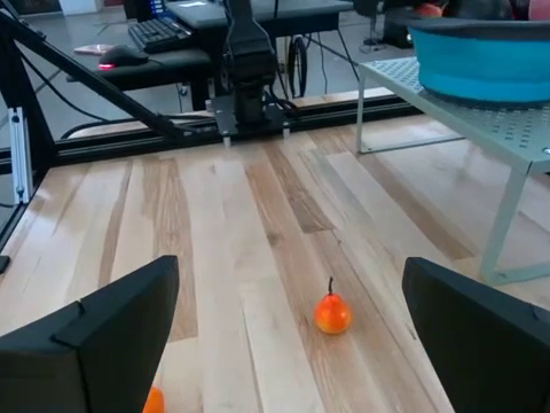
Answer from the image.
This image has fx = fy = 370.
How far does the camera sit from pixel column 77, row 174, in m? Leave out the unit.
0.590
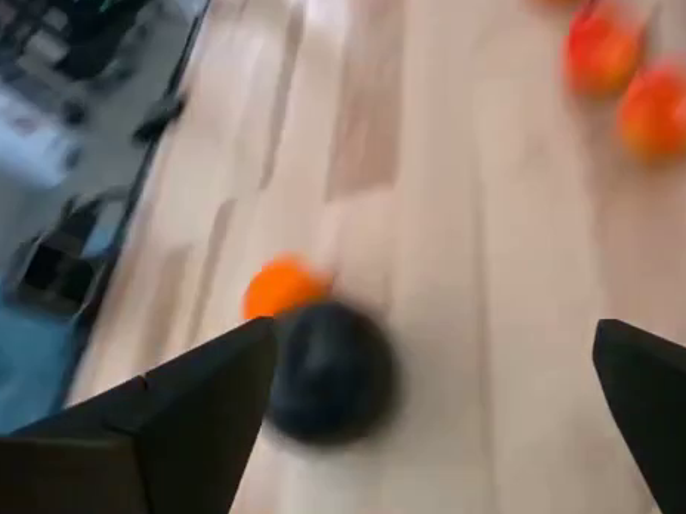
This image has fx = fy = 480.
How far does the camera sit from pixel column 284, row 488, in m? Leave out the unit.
0.202
